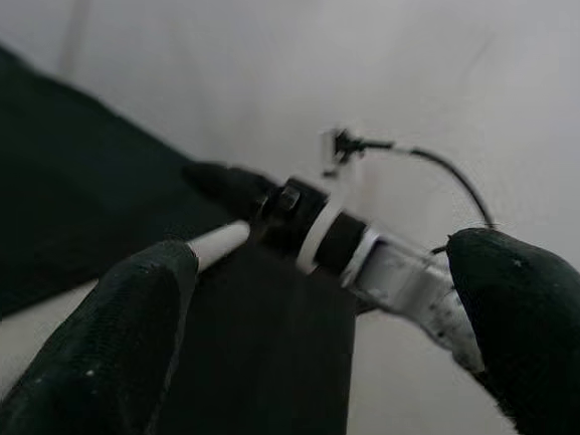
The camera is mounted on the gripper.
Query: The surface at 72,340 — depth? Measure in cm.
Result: 6.2 centimetres
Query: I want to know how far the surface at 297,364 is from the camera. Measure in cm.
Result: 38.5 centimetres
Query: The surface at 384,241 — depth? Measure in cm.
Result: 28.5 centimetres
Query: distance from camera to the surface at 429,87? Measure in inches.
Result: 24.4 inches
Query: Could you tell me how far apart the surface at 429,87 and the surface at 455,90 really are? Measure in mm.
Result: 39 millimetres
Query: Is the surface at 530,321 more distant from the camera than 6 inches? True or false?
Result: False
